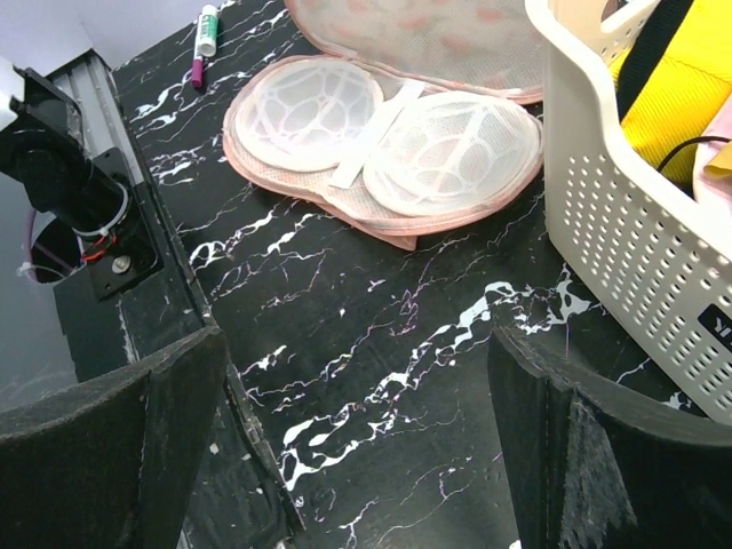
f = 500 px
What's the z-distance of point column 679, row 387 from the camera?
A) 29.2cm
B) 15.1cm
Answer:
A
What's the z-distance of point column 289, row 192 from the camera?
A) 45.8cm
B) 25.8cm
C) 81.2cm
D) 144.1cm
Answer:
A
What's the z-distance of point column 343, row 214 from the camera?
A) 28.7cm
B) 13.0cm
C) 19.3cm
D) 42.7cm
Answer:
D
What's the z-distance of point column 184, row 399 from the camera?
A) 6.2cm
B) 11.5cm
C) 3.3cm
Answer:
B
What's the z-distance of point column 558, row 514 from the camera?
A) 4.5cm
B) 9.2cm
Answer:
B
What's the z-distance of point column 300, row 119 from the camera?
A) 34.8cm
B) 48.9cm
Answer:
B
